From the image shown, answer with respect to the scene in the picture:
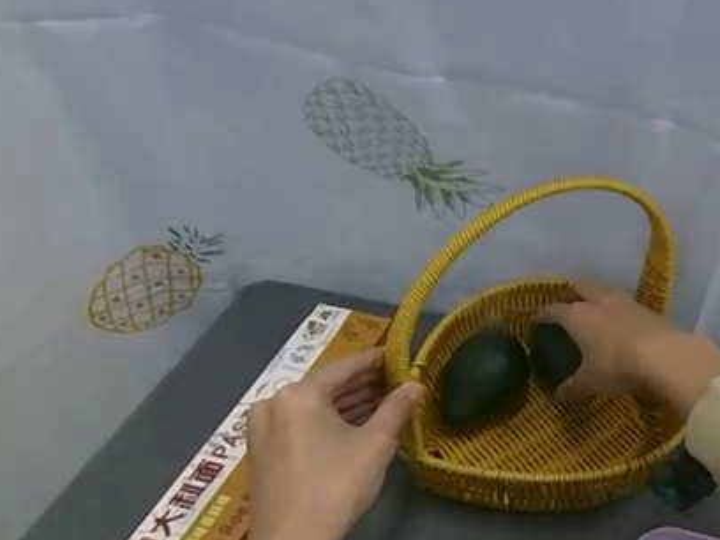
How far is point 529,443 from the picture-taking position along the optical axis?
631 mm

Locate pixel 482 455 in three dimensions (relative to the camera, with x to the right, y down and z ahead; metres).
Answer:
(0.089, 0.159, 0.622)

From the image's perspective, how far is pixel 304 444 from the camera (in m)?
0.441

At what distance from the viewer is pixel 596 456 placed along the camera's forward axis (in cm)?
61.2

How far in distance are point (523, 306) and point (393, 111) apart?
0.688ft

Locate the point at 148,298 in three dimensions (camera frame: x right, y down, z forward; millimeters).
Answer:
(-181, 30, 820)

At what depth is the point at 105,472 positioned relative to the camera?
0.670 meters

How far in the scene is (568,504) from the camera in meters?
0.575

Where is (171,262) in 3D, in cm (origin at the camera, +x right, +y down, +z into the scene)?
(-15.7, -0.6, 79.4)

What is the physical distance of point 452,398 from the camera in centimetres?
62.8

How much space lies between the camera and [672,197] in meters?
0.536

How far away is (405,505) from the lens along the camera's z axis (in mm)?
624

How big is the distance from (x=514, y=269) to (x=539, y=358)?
0.094m

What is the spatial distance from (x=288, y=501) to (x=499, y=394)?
0.819 ft

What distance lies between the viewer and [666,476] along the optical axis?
463 millimetres
